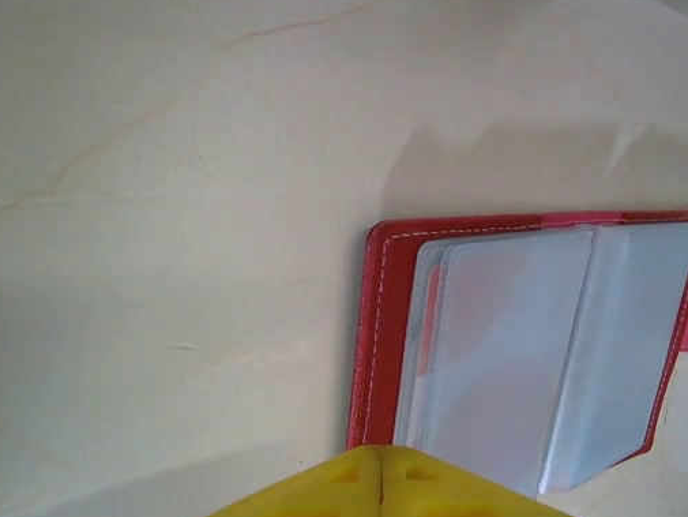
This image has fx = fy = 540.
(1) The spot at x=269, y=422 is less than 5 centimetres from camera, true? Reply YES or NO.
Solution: NO
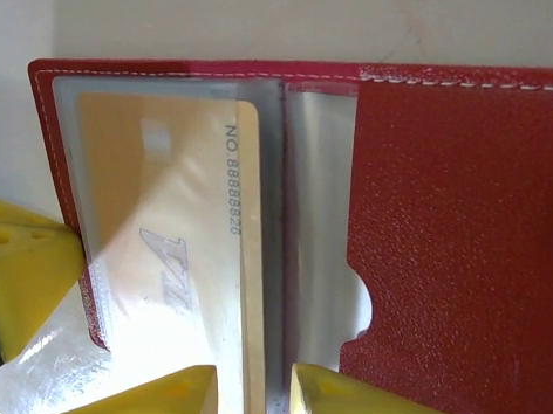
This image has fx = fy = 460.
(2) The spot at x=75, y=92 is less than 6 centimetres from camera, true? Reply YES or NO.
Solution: NO
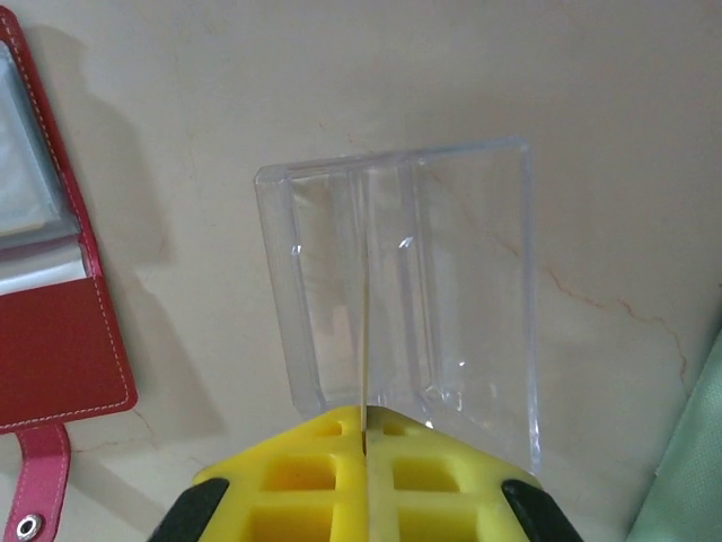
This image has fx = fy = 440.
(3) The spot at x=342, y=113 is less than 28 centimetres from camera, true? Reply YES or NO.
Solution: YES
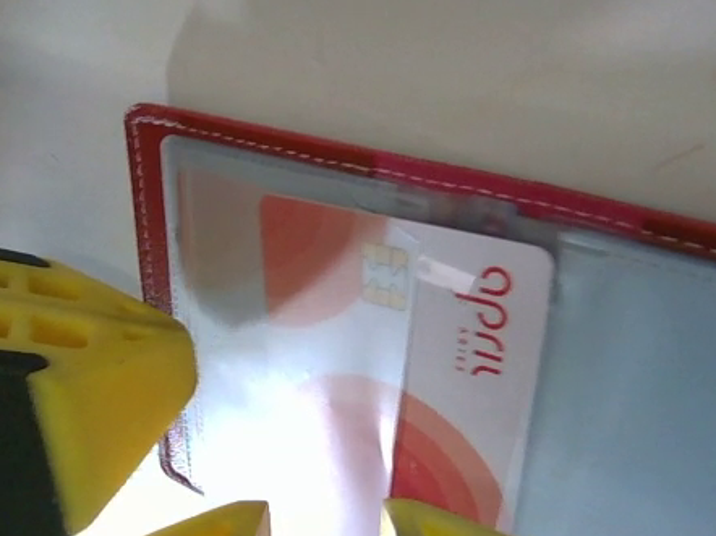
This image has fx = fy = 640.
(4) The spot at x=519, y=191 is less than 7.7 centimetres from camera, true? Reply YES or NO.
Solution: NO
